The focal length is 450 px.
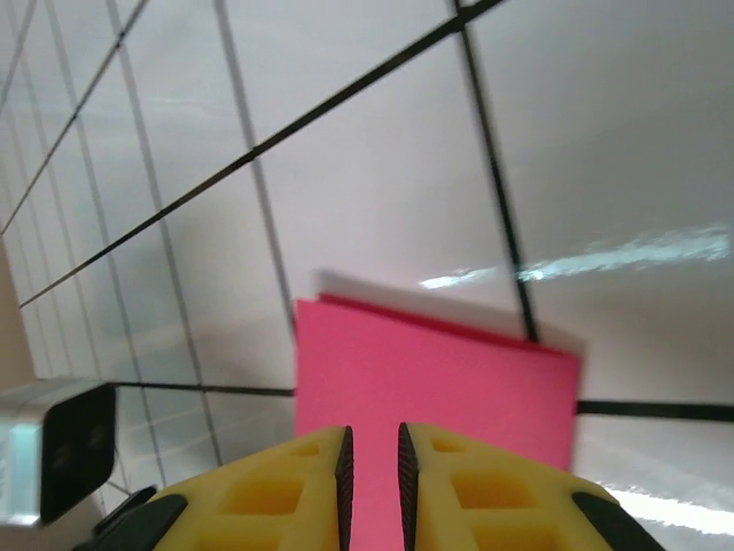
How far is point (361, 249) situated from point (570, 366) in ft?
0.239

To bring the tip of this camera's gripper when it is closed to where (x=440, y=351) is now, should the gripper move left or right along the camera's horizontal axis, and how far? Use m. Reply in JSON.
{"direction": "right", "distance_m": 0.020}

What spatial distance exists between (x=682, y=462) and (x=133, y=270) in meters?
0.300

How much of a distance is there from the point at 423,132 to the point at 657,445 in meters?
0.096

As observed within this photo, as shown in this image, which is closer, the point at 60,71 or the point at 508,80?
the point at 508,80

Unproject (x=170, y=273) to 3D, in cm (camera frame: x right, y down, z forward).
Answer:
(-11.2, -0.4, 25.7)

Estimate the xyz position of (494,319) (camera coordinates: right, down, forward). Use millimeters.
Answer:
(35, 11, 122)

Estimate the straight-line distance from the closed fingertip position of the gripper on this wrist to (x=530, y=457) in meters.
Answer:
0.052

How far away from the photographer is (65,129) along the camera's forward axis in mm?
344

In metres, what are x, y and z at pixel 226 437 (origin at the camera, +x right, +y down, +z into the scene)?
(-0.076, 0.086, 0.245)

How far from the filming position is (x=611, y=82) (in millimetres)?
93

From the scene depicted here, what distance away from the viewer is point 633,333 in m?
0.099

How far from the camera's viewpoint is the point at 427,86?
0.124 m

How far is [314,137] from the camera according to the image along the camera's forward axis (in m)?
0.157

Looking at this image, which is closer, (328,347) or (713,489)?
(713,489)

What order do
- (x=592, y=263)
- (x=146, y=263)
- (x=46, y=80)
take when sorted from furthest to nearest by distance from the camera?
(x=46, y=80), (x=146, y=263), (x=592, y=263)

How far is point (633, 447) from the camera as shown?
103 millimetres

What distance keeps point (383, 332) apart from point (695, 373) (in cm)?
8.5

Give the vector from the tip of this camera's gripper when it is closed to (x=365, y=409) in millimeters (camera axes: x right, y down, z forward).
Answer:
(-3, 12, 69)

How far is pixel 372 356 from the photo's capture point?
15.5 cm

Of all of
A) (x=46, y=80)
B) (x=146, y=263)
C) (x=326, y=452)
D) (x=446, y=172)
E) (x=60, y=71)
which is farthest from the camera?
(x=46, y=80)

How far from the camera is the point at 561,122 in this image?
10.2 cm

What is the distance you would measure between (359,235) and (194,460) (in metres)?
0.210

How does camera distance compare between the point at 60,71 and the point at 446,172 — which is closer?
the point at 446,172

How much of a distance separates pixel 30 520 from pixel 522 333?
169 mm

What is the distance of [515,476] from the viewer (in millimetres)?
69

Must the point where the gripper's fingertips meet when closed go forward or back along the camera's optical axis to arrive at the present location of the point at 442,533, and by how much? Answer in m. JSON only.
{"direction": "back", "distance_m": 0.038}
